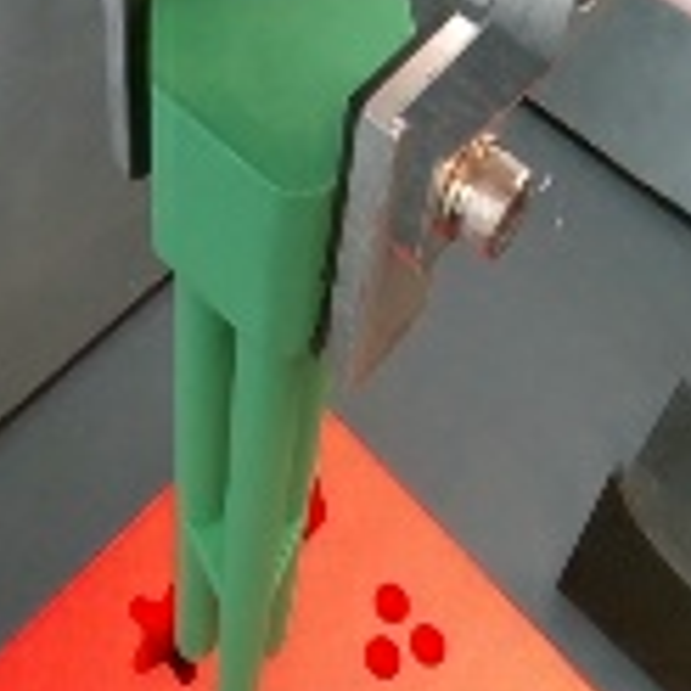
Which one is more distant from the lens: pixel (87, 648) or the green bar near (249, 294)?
pixel (87, 648)

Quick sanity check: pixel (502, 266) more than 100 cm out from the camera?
no

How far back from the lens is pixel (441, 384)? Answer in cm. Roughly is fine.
51 cm

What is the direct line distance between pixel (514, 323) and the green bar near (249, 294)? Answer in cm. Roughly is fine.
42 cm

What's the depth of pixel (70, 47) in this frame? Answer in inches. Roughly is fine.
17 in

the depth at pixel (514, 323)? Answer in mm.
539 mm

